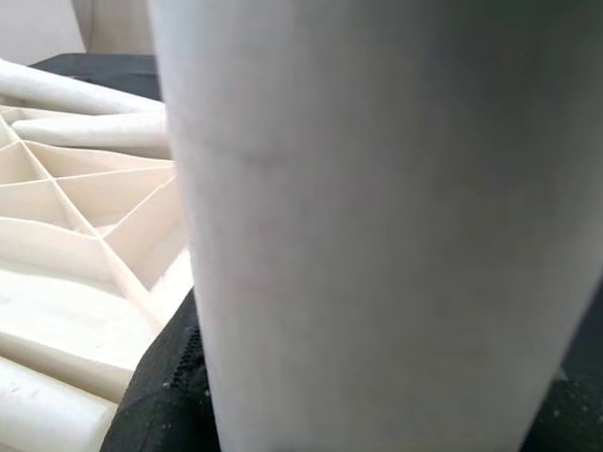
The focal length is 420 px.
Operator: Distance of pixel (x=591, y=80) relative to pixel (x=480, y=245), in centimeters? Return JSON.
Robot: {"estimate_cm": 1.9}
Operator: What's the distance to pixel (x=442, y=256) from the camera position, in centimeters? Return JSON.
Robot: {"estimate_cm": 4.7}
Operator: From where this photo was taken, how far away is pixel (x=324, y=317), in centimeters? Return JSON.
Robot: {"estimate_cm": 5.2}
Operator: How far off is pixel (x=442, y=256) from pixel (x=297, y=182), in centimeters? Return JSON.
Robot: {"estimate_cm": 1.8}
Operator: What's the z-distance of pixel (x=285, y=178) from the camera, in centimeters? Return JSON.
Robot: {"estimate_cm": 4.6}
